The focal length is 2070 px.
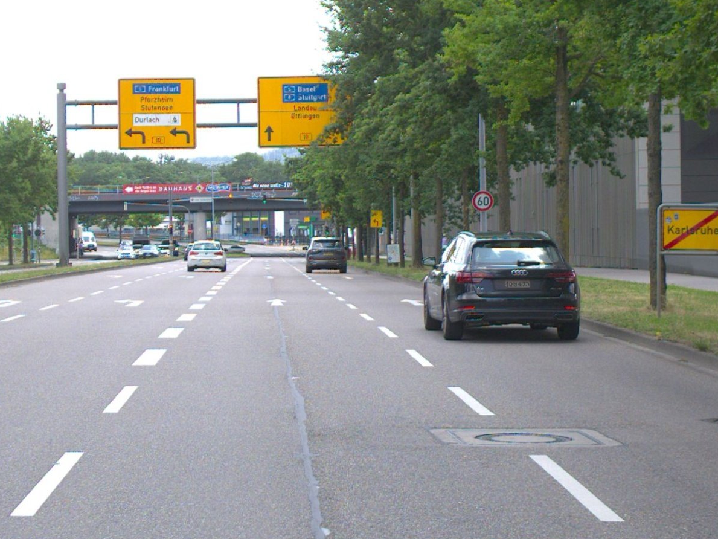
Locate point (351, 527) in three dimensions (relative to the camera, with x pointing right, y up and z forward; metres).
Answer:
(-0.04, -1.27, 10.30)

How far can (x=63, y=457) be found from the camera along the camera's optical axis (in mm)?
13005

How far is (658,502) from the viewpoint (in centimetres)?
1126

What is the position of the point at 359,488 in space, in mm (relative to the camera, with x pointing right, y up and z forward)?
(3, -1213, 11572)

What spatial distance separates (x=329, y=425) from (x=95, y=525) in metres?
5.17

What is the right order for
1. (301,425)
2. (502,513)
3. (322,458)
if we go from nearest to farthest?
(502,513)
(322,458)
(301,425)

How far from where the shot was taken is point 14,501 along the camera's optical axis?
11.1m

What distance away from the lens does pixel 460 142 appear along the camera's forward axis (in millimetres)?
65819

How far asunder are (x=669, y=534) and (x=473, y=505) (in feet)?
4.05

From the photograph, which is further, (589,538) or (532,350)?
(532,350)

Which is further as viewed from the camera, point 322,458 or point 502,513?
point 322,458

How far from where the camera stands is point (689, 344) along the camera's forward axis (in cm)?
2449

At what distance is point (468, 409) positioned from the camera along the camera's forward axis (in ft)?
55.4

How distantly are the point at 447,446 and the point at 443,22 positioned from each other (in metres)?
39.6

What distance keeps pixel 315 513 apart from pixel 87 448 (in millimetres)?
3288

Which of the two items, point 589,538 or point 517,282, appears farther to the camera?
point 517,282

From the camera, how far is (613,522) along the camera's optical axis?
34.6 feet

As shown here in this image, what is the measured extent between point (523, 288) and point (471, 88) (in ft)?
99.5

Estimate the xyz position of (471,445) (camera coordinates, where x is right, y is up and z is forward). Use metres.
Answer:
(0.76, -1.19, 14.11)

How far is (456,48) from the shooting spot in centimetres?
5171

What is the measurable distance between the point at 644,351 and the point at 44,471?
13.2 meters

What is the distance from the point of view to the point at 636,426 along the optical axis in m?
15.5

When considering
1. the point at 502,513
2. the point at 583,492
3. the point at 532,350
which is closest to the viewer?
the point at 502,513
